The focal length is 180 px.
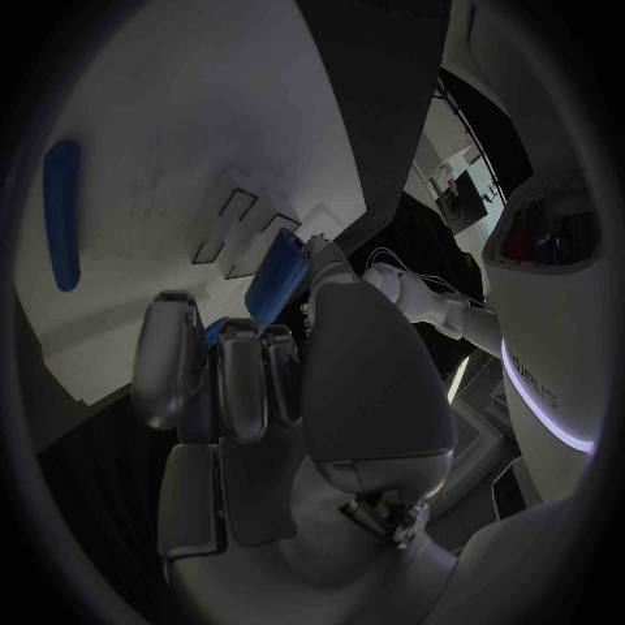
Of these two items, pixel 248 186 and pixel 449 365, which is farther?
pixel 449 365

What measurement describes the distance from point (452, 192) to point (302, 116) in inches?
71.14

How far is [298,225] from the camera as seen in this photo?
0.136 meters

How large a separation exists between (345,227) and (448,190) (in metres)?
1.606

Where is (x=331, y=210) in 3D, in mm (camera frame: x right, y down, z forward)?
(28, -99, 197)

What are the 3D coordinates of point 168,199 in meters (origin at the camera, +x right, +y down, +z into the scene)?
(-0.068, -0.044, 0.062)

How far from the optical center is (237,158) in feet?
0.236

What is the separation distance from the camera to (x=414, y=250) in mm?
1070

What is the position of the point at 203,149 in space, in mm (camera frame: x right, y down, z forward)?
(-46, -57, 56)

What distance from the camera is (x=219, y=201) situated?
0.079 m

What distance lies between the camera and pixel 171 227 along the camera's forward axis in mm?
75

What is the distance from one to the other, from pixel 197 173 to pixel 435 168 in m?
1.605

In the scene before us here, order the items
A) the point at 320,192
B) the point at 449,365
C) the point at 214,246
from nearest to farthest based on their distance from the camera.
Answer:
the point at 214,246 → the point at 320,192 → the point at 449,365

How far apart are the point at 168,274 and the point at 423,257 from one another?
1.360m

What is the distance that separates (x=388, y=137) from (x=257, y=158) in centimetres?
12.9

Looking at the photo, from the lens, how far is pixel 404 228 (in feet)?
3.582

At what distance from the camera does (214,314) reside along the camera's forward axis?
0.241 meters

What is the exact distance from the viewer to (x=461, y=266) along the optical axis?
1025 millimetres

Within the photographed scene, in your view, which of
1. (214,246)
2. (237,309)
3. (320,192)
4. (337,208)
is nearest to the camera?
(214,246)

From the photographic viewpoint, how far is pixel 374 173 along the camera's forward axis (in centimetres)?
17.4

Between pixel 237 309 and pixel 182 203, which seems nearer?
pixel 182 203

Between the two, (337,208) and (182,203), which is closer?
(182,203)
